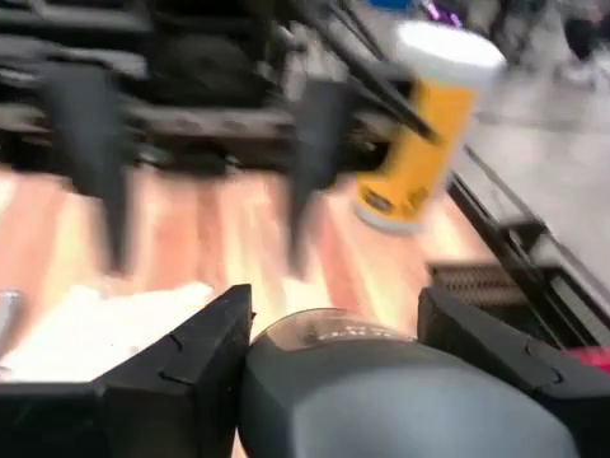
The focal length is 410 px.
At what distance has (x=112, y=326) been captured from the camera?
1.129ft

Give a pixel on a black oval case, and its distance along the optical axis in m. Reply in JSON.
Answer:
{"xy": [379, 389], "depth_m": 0.055}

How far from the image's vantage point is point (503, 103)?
12.650ft

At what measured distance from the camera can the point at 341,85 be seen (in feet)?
0.540

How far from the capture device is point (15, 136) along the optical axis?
17.1 cm

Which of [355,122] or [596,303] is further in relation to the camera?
[596,303]

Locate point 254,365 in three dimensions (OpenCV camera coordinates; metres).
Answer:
(-0.009, 0.026, 0.077)

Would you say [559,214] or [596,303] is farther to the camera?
[559,214]

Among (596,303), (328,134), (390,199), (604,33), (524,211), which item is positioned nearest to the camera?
(328,134)

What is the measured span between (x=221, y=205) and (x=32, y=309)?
226 millimetres

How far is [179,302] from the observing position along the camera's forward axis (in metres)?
0.340

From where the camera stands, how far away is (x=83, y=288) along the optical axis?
0.368 metres

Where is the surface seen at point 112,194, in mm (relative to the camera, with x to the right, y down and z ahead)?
(-64, -11, 135)

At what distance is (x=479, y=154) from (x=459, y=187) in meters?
2.534

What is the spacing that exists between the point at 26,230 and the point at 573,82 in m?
5.632

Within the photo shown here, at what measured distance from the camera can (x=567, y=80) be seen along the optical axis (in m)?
4.702

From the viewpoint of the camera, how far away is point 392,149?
8.20 inches

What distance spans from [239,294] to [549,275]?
16.68 inches
